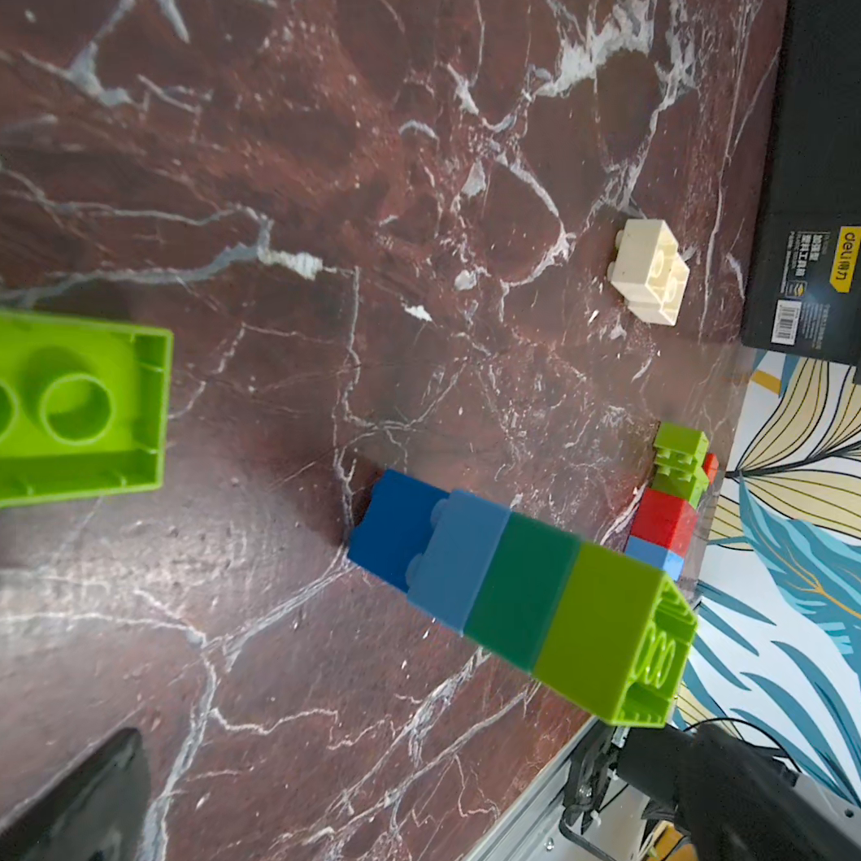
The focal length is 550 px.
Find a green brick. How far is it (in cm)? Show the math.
Position in the image: (534, 557)
Edges: (485, 577), (557, 606)
Span in pixels = sqrt((557 - 485)**2 + (606 - 577)**2) = 78 px
True span ~ 1.8 cm
Depth = focal length * true span / span in pixels = 550 * 1.8 / 78 = 12.7 cm
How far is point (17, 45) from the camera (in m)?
0.09
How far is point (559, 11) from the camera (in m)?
0.21
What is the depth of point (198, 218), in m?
0.12
